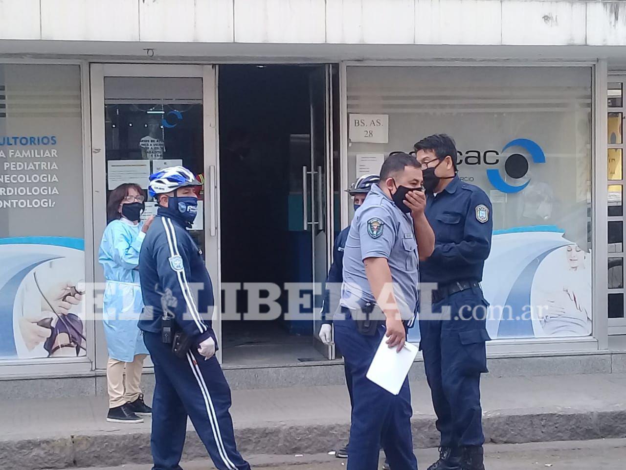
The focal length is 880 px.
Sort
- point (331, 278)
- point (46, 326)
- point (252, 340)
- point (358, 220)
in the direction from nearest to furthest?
point (358, 220)
point (331, 278)
point (46, 326)
point (252, 340)

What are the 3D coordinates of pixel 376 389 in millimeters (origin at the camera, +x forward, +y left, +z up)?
(4496, -326, -790)

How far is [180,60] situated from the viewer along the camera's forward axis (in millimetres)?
7094

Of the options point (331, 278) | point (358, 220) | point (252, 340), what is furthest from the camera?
point (252, 340)

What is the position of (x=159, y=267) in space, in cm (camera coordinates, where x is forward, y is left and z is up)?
(480, 84, -18)

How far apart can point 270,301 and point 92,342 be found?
8.47 feet

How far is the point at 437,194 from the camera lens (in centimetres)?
540

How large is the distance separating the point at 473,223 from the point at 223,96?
496 centimetres

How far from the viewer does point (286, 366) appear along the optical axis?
23.9ft

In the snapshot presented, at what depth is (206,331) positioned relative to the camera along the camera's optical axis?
4.79m

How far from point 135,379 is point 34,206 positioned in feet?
5.71

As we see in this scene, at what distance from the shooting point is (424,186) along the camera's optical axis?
17.6ft

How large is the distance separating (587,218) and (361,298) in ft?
13.1

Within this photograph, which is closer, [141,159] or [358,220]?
[358,220]

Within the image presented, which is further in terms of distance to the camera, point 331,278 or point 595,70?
point 595,70

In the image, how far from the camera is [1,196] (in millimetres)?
6996

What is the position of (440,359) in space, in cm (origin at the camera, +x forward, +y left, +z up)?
(532, -77, -75)

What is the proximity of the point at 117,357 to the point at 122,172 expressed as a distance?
168cm

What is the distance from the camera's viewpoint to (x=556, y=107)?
7754 millimetres

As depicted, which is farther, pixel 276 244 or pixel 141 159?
pixel 276 244

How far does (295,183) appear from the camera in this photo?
29.4ft

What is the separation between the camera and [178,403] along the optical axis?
5004 mm

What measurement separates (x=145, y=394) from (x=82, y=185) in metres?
1.75
